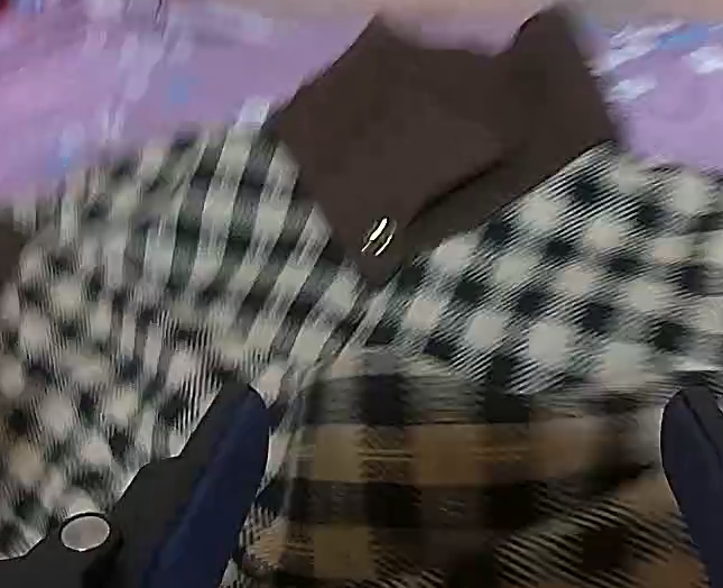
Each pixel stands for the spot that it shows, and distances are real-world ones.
Operator: Straight-line distance, the spot at (x=228, y=513) to the spot at (x=436, y=309)? Use a full sentence.
Robot: The distance of the spot at (x=228, y=513) from the spot at (x=436, y=309) is about 16.1 cm.
Operator: Would the spot at (x=37, y=137) be farther from the viewpoint than the spot at (x=178, y=189)? Answer yes or no.
Robot: yes
Operator: From the camera, how far is the spot at (x=489, y=299)? Use a full sentence.
Robot: Along the camera's viewing axis, the spot at (x=489, y=299) is 24.4 cm out.
Operator: If I'm looking through this camera, how far away is the spot at (x=130, y=163)? Use a full sentence.
Robot: The spot at (x=130, y=163) appears at a camera distance of 36.6 cm.
Operator: What's the camera depth reading for the spot at (x=87, y=131)? Use a full sentence.
Robot: From where the picture was taken, the spot at (x=87, y=131) is about 46.8 cm away.
